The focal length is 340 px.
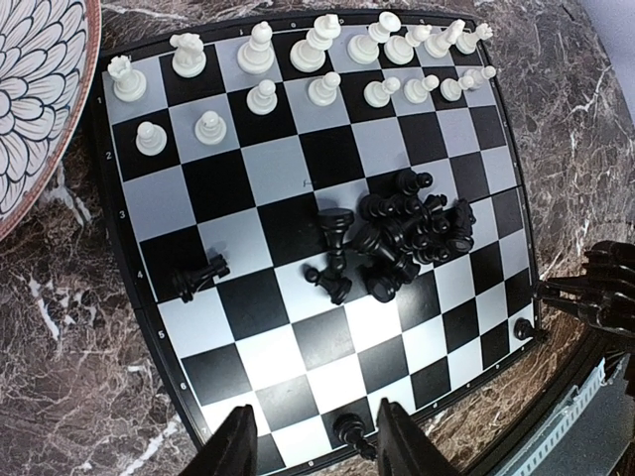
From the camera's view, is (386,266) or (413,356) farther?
(413,356)

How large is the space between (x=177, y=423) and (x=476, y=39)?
32.6 centimetres

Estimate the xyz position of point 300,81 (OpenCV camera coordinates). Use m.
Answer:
(-0.005, -0.087, 0.175)

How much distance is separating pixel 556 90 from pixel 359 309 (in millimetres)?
304

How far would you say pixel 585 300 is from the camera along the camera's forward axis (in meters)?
0.157

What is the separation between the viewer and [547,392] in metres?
0.276

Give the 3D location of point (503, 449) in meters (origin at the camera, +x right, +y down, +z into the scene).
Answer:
(0.199, 0.215, 0.263)

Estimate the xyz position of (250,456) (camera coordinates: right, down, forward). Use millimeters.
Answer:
(-16, 61, 82)

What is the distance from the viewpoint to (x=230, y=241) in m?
0.170

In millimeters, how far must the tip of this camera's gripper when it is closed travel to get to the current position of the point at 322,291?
95

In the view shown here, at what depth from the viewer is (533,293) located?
0.767 ft

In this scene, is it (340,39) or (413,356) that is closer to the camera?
(340,39)

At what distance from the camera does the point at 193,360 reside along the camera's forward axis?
16.7 cm

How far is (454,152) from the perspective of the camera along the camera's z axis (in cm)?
20.5

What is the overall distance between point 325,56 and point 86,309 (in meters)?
0.201

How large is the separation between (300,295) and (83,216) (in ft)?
0.426

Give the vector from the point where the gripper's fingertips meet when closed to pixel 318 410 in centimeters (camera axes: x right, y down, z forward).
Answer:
(0.4, 4.8, 9.5)

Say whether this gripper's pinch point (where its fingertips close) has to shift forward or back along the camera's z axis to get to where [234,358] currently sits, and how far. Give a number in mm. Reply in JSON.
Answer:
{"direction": "forward", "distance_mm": 80}

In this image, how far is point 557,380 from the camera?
0.918ft

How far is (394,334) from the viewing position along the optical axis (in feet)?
0.648

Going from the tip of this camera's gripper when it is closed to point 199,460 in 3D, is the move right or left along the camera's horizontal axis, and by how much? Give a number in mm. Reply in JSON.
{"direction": "left", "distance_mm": 27}

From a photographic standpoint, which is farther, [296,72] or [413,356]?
[413,356]

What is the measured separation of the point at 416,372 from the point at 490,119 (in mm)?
185

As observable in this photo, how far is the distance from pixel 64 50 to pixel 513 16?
0.376 metres

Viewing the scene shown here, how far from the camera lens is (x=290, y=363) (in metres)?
0.181
